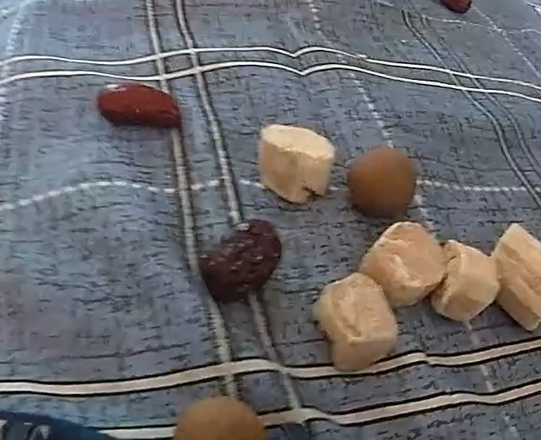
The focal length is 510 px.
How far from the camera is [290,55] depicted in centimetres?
23.6

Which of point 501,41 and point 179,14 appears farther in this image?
point 501,41

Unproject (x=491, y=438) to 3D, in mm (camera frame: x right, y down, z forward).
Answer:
(68, 59, 130)

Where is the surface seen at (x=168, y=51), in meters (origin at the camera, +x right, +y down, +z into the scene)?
(-0.043, -0.078, 0.224)

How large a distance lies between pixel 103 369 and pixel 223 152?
0.09 meters

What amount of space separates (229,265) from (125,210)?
0.142 feet

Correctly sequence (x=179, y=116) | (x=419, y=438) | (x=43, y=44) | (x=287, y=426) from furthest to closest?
(x=43, y=44), (x=179, y=116), (x=419, y=438), (x=287, y=426)

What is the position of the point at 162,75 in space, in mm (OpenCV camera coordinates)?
(-44, -63, 211)

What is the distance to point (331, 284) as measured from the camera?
141 millimetres

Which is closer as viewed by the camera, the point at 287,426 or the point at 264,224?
the point at 287,426

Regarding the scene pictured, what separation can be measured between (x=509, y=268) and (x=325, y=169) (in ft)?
0.23

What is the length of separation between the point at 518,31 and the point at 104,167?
1.054ft

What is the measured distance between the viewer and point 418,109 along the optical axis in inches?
8.85

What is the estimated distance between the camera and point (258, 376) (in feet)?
0.43

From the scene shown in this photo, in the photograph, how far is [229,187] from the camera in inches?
6.83

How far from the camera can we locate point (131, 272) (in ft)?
0.47

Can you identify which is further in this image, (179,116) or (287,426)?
(179,116)

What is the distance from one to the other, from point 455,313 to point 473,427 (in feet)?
0.11

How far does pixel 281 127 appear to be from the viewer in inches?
7.18

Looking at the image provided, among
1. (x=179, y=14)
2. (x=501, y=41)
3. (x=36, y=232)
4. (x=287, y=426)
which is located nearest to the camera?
(x=287, y=426)

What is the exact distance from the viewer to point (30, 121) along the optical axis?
182 millimetres

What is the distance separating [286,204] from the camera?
0.17 meters

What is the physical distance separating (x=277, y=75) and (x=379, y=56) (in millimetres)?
65
